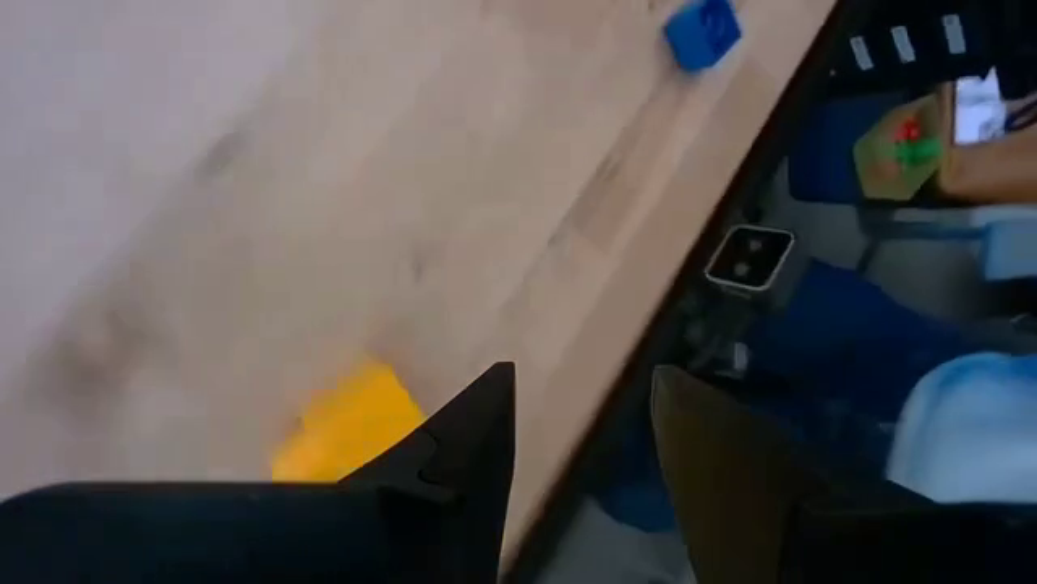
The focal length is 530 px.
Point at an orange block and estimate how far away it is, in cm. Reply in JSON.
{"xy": [345, 425], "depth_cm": 20.1}
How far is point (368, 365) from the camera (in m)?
0.23
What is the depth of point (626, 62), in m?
0.29
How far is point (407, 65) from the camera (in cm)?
22.5
